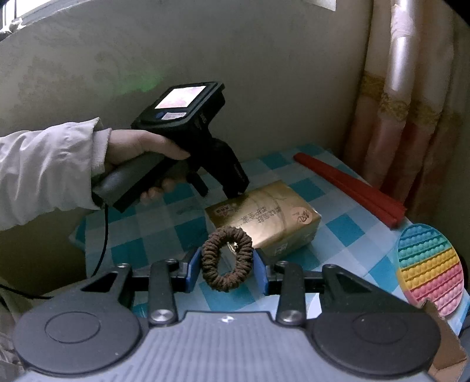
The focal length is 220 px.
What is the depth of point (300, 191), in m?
0.397
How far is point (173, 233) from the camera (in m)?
0.333
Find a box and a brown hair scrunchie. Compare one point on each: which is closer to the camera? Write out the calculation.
Box: pixel (279, 222), depth ≈ 26.6 cm
Brown hair scrunchie: pixel (224, 235), depth ≈ 15.1 cm
Compare the depths: 15.1 < 26.6
Closer: brown hair scrunchie
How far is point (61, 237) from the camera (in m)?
0.355
